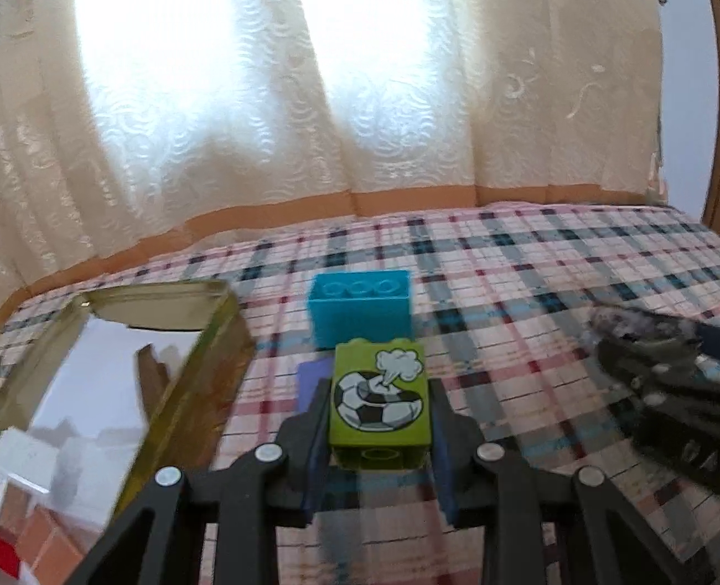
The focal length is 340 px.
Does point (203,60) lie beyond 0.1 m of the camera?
yep
